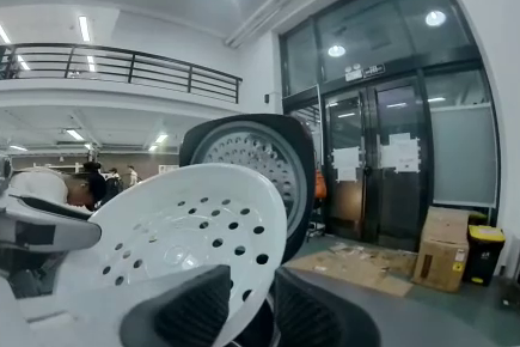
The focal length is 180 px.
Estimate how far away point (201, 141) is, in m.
0.321
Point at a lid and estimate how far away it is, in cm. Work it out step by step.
Location: (256, 156)
Opposite edges: (213, 120), (312, 208)
Size in the image = sqrt((312 - 213)**2 + (208 - 120)**2) = 132 px
Real size ~ 21.8 cm
Distance from the camera = focal length * real size / size in the image = 180 * 21.8 / 132 = 29.7 cm
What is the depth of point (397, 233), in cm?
210.4
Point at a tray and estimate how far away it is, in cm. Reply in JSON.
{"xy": [181, 230], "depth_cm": 16.7}
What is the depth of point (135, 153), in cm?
675.9
